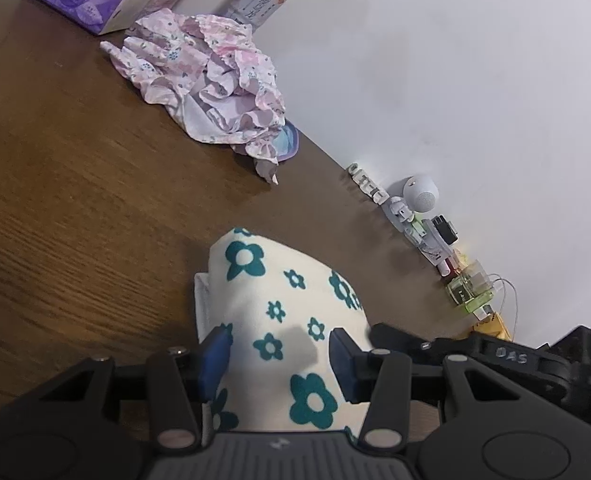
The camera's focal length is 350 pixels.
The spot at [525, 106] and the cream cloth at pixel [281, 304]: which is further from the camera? The spot at [525, 106].
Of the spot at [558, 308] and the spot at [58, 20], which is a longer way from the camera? The spot at [558, 308].
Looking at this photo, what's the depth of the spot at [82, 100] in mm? 234 mm.
